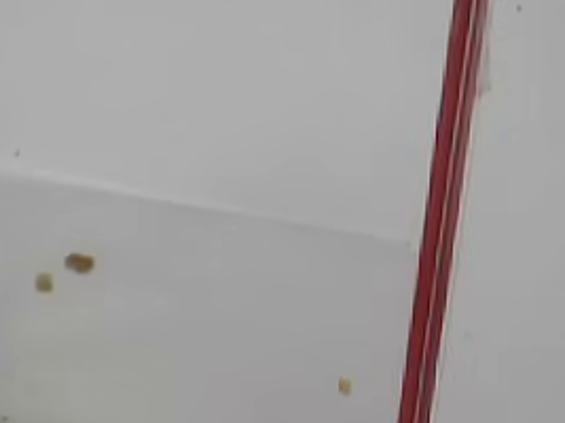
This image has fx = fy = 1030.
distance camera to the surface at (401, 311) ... 13.1 in.
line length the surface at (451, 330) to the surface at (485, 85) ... 3.2 in.
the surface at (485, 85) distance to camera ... 13.1 in.
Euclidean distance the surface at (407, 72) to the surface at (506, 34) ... 1.3 in.
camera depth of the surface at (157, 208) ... 13.2 in.
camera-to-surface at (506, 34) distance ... 13.1 in.
